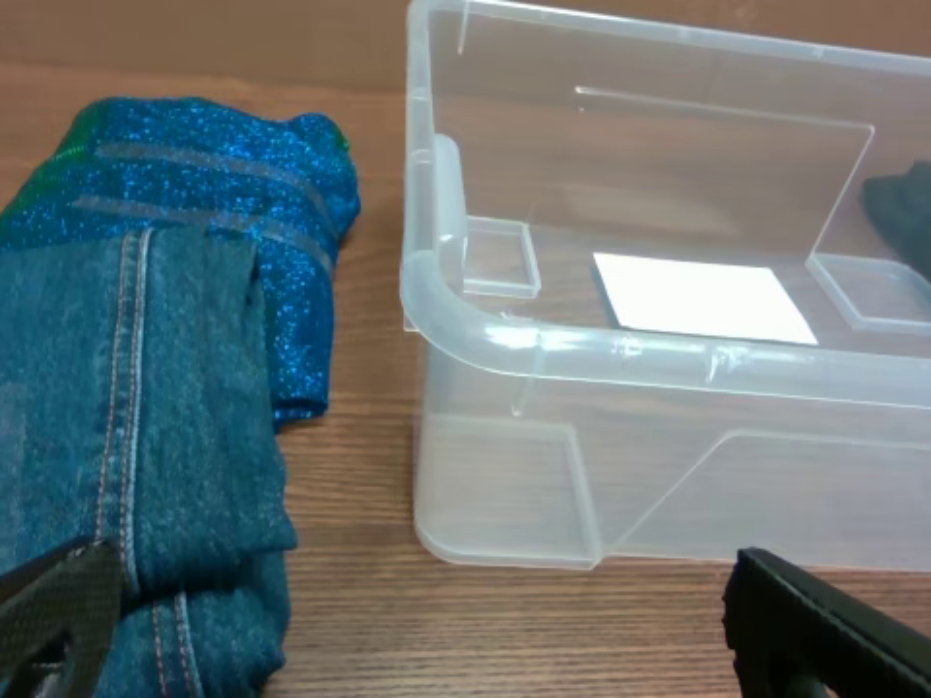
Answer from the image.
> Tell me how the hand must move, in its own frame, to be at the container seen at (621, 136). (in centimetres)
Move 12 centimeters to the right, 2 centimeters up and 33 centimeters forward.
